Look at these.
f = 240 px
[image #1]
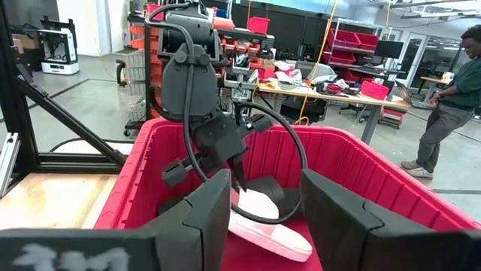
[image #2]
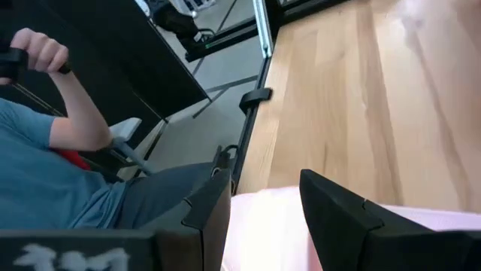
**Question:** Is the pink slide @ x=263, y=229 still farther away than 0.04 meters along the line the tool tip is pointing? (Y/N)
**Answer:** Y

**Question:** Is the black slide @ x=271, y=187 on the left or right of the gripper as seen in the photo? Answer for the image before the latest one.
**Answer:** Right

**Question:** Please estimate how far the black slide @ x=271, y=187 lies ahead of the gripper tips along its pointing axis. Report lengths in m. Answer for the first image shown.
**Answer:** ~0.354 meters

